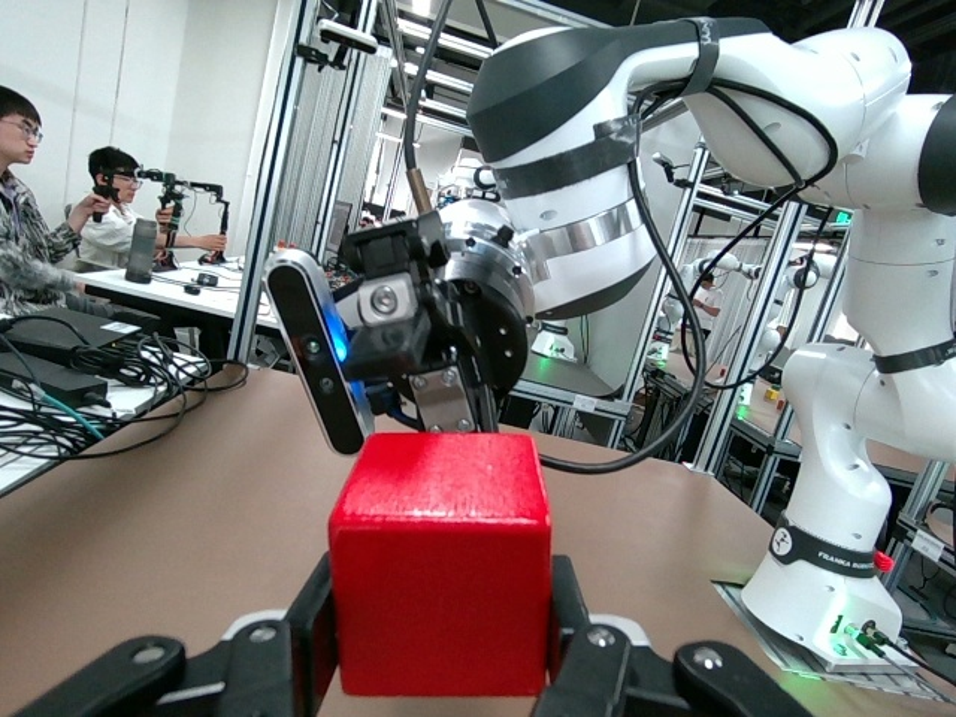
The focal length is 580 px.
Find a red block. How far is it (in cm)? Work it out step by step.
Location: (439, 523)
Endpoints: (330, 564), (550, 564)
Apparent span = 550 - 330 = 220 px
Physical span ≈ 4.8 cm
Depth = focal length · physical span / apparent span = 580 · 4.8 / 220 = 12.7 cm
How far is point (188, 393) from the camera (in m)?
1.121
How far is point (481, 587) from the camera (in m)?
0.129
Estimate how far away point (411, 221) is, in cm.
27.1
